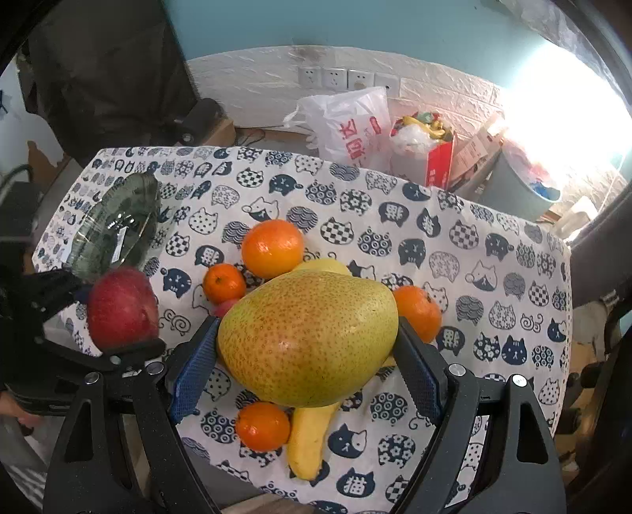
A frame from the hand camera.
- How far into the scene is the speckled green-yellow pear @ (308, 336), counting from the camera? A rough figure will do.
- 0.08 m
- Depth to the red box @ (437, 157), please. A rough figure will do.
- 0.53 m
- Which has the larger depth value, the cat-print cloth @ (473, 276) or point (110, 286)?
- the cat-print cloth @ (473, 276)
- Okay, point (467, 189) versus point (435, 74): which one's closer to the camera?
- point (435, 74)
